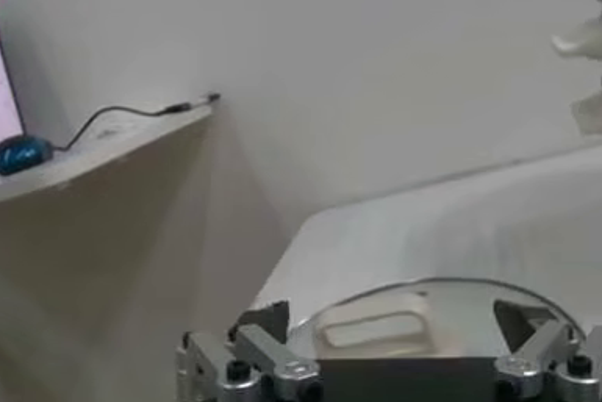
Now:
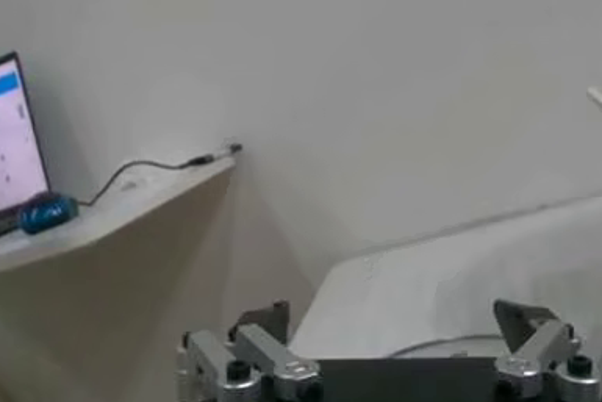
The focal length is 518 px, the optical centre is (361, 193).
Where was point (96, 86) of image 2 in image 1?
[71, 32]
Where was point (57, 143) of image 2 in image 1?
[32, 89]
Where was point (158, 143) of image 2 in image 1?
[136, 91]
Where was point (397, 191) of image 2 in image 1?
[374, 144]
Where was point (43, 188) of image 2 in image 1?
[17, 132]
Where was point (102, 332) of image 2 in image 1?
[82, 279]
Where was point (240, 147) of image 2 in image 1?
[217, 96]
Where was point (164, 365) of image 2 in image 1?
[145, 312]
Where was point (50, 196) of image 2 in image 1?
[24, 138]
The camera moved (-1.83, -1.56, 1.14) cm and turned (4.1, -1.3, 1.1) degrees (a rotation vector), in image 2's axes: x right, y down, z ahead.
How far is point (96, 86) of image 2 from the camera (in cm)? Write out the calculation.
Match in image 1: (71, 32)
Lens distortion: small
Without the rotation = (71, 32) rotated by (-4.1, 1.3, -1.1) degrees = (89, 79)
Parallax in x = 89 - 96 = -7 px, too small to triangulate
Depth ~ 78.7 cm
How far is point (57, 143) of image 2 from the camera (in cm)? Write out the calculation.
Match in image 1: (32, 89)
Lens distortion: small
Without the rotation = (32, 89) rotated by (-4.1, 1.3, -1.1) degrees = (50, 134)
Parallax in y = 134 - 143 = -9 px, too small to triangulate
Depth ~ 82.1 cm
